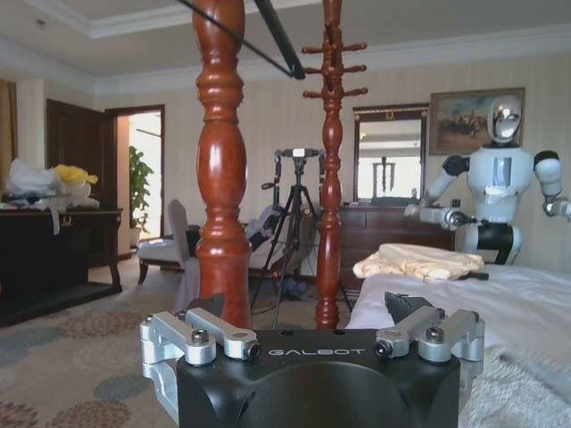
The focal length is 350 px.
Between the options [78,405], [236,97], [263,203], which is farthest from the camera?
[263,203]

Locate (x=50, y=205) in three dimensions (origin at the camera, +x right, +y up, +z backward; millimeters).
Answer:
(-1781, 98, -2621)

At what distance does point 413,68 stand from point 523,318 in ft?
10.711

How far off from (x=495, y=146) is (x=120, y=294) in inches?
123.80

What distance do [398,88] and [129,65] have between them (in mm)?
3126

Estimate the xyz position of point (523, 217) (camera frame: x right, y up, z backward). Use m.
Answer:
(2.216, 0.014, -3.268)

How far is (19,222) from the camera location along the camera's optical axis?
2.426 m

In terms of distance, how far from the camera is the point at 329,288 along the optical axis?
1.403 metres

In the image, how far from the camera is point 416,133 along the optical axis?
3.471m

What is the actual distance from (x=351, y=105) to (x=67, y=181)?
2774 mm

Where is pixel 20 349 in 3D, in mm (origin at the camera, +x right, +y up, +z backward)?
(-1545, -764, -2021)

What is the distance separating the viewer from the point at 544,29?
3.142 meters

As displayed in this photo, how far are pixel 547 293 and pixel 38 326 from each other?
2867 mm

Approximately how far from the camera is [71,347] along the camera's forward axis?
2066 millimetres

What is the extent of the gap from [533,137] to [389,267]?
2760 mm

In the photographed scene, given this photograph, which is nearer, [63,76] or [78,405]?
[78,405]

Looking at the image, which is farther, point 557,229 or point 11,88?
point 11,88

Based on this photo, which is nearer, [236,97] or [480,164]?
[236,97]

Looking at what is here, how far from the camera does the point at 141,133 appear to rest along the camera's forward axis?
16.044 feet

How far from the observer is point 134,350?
6.744ft

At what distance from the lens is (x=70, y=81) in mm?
4319

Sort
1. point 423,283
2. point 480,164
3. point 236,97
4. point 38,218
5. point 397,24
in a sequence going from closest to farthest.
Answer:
point 236,97 < point 423,283 < point 480,164 < point 38,218 < point 397,24

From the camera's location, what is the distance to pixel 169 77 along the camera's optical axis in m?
4.349
